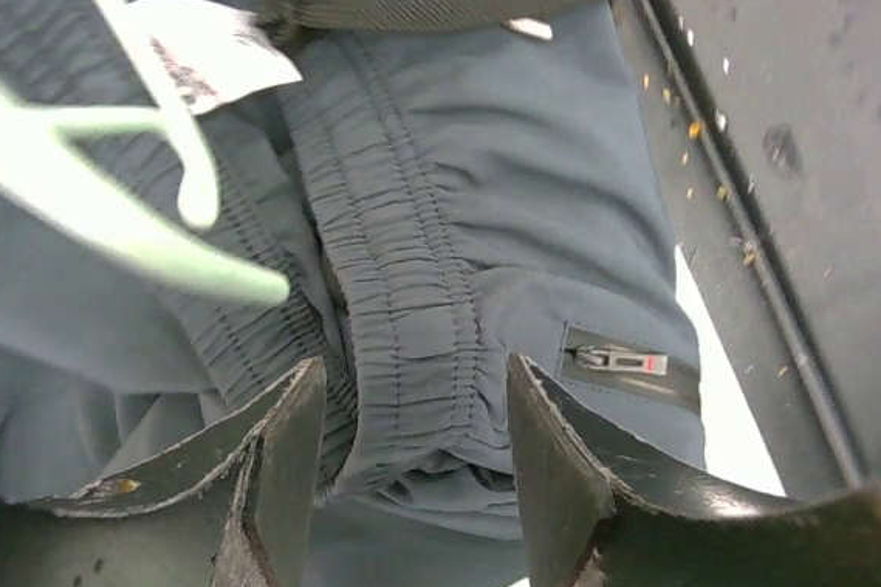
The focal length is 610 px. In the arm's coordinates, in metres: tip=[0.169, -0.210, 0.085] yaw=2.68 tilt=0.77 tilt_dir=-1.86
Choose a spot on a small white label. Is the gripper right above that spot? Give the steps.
Small white label: pixel (212, 47)
Spot straight below the gripper: (426, 357)
Offset right in the image ≈ -0.064 m
Offset up in the image ≈ 0.089 m
Image right, in the arm's axes = (cos(yaw), sin(yaw)) = (cos(2.68), sin(2.68)) = (-0.895, 0.445)
Image up, in the arm's axes = (-sin(yaw), cos(yaw)) = (-0.445, -0.895)
Move = offset right * image right + offset up * image up = -0.064 * (-0.895, 0.445) + 0.089 * (-0.445, -0.895) = (0.018, -0.108) m
Goal = tip + move = (0.169, -0.210) + (0.018, -0.108) = (0.187, -0.318) m
Distance to move = sqrt(0.018^2 + (-0.108)^2) = 0.109 m
Lined up (within 0.02 m)? 0.109 >= 0.02, so no
